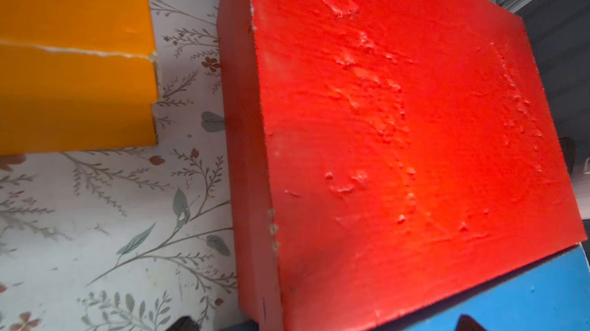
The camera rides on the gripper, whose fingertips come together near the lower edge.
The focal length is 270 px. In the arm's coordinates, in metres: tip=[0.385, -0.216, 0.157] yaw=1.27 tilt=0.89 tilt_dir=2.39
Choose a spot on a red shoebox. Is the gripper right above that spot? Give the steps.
Red shoebox: pixel (400, 183)
Where the gripper would land: (296, 317)
Offset right in the image ≈ 0.067 m
Offset up in the image ≈ 0.066 m
Image right, in the arm's axes = (cos(yaw), sin(yaw)) = (cos(1.27), sin(1.27)) = (0.296, 0.955)
Image up, in the arm's axes = (-sin(yaw), cos(yaw)) = (-0.955, 0.296)
Move = offset right × image right + offset up × image up = 0.067 × (0.296, 0.955) + 0.066 × (-0.955, 0.296) = (-0.043, 0.084) m
Target = tip + move = (0.385, -0.216) + (-0.043, 0.084) = (0.342, -0.132) m
Length of the move = √((-0.043)² + 0.084²) = 0.094 m
Lined up (within 0.02 m)? 0.094 ≥ 0.02, so no
